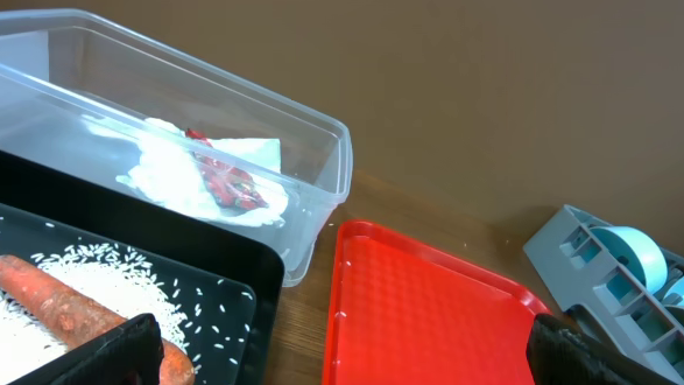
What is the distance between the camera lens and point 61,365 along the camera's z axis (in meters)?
0.067

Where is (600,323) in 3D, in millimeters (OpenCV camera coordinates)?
(329, 167, 468)

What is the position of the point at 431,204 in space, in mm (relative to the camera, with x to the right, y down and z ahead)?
(153, 21, 645)

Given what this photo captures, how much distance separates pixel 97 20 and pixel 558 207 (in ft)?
2.338

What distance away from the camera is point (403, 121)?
23.21 inches

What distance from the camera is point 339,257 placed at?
40.2 cm

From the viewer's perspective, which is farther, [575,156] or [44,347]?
[575,156]

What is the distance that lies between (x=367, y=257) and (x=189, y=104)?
27.0 centimetres

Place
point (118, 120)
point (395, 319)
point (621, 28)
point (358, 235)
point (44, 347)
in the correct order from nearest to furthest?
point (44, 347) → point (118, 120) → point (395, 319) → point (358, 235) → point (621, 28)

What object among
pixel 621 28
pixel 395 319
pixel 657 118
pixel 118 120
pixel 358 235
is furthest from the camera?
pixel 657 118

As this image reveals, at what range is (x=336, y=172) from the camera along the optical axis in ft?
1.248

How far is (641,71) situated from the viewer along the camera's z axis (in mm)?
535

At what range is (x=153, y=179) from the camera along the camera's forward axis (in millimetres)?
296

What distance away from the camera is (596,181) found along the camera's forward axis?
62.1 centimetres

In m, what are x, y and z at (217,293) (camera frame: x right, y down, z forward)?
(-0.100, 0.081, 0.303)

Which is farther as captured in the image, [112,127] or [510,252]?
[510,252]

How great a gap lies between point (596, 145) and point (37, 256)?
0.708 m

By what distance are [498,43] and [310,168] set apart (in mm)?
318

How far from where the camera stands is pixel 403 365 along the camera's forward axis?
32.0 centimetres

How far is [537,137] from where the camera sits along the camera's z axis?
59.0 cm

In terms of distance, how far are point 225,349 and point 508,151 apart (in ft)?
1.699

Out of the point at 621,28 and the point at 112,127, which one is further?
the point at 621,28

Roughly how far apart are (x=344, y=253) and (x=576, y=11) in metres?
0.448
